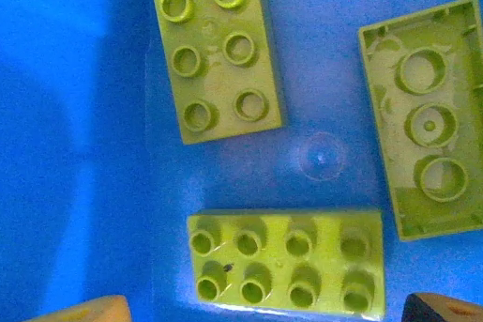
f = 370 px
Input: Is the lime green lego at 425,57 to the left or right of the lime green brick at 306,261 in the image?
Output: right
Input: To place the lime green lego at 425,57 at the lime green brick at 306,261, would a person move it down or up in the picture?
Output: down
